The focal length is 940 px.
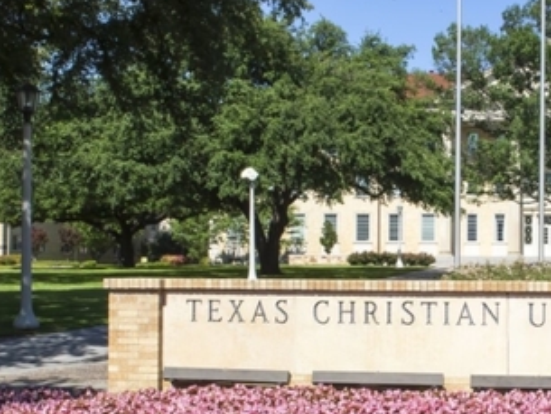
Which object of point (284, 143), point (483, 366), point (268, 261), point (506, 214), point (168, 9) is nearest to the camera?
point (483, 366)

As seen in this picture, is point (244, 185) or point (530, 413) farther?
point (244, 185)

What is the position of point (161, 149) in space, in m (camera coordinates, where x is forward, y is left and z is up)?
(41.48, 4.63, 2.40)

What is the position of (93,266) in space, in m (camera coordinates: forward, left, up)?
(70.49, 12.65, -4.32)

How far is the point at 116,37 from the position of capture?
2237 centimetres

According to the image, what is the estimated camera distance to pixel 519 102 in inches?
1874

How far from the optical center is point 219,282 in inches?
399

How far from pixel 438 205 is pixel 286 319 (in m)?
31.9

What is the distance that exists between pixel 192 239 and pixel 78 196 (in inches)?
918

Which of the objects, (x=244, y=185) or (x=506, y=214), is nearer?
(x=244, y=185)

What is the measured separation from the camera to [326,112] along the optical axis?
38.0 metres

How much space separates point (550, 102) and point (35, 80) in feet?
98.3

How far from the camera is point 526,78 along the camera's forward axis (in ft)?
158

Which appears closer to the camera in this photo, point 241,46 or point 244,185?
point 241,46

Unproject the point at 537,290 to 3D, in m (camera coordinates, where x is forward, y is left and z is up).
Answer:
(8.98, -2.56, -0.81)

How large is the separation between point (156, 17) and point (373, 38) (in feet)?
96.4

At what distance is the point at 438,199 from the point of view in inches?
1589

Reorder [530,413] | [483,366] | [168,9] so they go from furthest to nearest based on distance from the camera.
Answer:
[168,9] → [483,366] → [530,413]

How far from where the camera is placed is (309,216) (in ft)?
252

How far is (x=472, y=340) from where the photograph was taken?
9.17m

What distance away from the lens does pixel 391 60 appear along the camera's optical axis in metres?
46.0

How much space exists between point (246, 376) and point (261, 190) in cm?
2905

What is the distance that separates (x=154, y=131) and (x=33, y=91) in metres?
20.1
